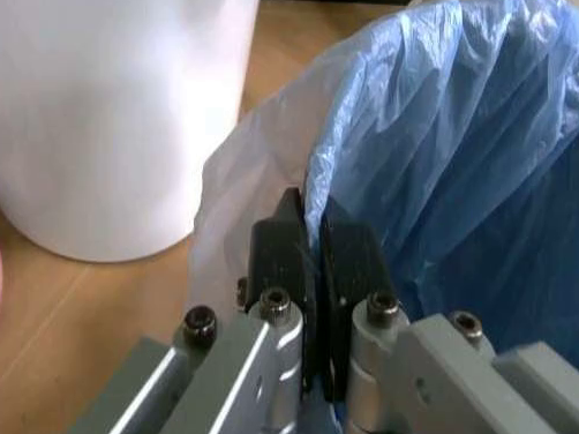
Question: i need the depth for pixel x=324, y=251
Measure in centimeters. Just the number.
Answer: 10.9

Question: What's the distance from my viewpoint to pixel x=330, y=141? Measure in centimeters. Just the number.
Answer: 12.3

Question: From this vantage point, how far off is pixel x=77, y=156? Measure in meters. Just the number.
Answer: 0.372

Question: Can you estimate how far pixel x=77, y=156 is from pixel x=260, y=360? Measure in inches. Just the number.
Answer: 14.5

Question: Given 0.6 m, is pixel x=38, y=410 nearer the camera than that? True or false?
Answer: true

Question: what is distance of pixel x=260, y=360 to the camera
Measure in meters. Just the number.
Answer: 0.078

